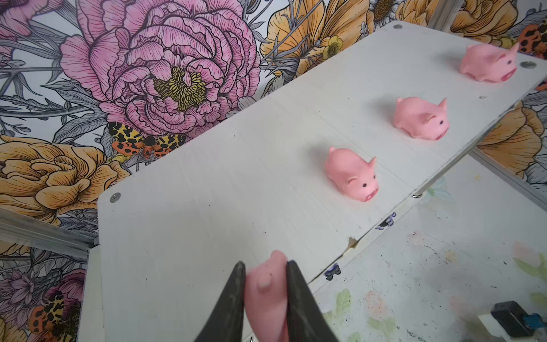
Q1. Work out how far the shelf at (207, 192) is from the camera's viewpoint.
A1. ~19.9cm

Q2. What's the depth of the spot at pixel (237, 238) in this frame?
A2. ~16.8cm

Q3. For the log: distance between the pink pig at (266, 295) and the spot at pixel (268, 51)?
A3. ~44.9cm

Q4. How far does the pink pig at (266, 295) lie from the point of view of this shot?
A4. ~8.2cm

